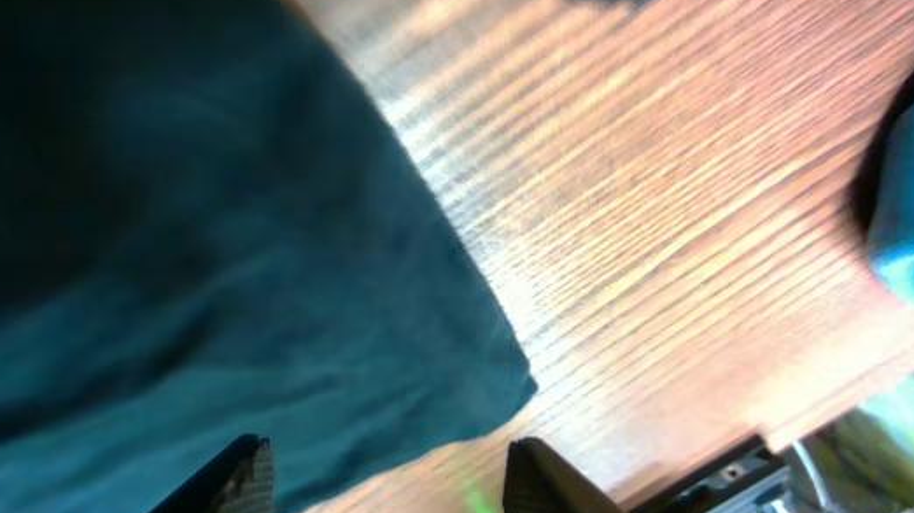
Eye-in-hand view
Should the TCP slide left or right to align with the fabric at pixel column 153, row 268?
I'm going with left.
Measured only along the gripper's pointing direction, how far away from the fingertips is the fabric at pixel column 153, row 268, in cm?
About 1.8 centimeters.
